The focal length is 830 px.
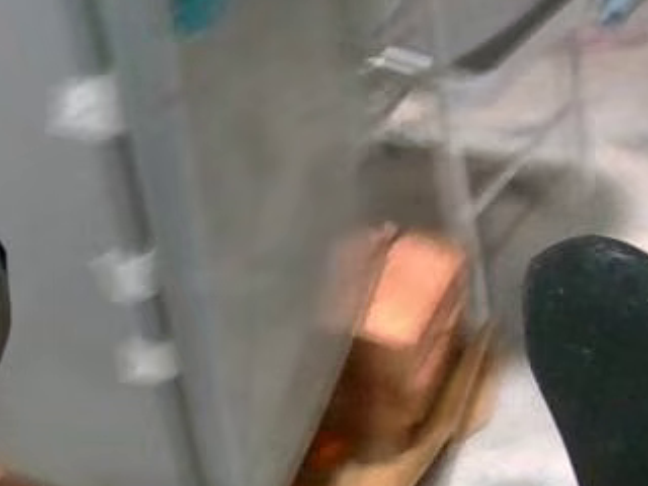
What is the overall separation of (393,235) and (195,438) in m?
0.52

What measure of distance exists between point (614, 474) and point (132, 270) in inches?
18.44

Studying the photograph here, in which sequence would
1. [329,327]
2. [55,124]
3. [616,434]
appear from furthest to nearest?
[329,327] > [55,124] > [616,434]

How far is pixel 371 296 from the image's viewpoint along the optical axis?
1010mm

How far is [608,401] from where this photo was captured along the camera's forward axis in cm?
9.0

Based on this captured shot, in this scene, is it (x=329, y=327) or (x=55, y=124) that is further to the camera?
(x=329, y=327)

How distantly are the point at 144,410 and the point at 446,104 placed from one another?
56.9 centimetres

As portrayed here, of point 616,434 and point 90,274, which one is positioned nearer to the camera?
point 616,434

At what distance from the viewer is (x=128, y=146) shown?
1.539 ft

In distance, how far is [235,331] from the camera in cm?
60.7

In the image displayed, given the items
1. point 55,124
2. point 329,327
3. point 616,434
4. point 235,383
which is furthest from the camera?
point 329,327

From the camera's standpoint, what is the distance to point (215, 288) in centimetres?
55.9

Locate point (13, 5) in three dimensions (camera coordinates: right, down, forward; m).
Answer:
(-0.168, -0.129, 0.428)

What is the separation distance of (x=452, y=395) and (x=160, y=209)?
66.4 cm

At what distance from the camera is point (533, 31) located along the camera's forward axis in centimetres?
109.8

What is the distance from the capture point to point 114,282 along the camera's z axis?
0.55m

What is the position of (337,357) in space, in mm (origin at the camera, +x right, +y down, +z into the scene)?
(11, 119, 875)

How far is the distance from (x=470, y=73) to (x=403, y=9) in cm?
11.5

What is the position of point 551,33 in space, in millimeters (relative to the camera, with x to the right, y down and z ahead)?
(297, -278, 1143)

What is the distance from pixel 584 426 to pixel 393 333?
2.850 feet

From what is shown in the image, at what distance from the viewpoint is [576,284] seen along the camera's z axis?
91 mm

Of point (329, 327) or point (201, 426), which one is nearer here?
point (201, 426)

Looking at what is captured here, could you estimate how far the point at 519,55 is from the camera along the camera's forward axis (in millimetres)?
1067
